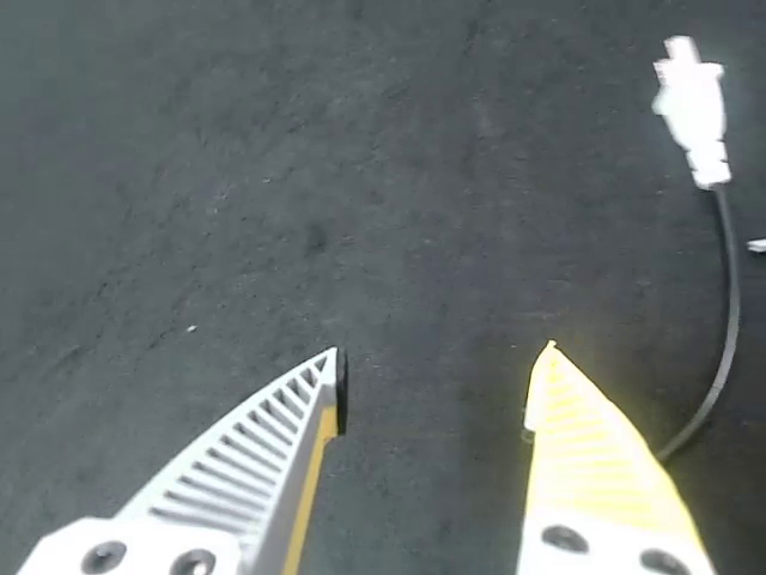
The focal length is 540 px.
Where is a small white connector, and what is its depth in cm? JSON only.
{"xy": [689, 98], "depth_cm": 19.2}
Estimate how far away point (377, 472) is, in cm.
17.2
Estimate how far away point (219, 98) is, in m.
0.23
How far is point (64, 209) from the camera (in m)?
0.22
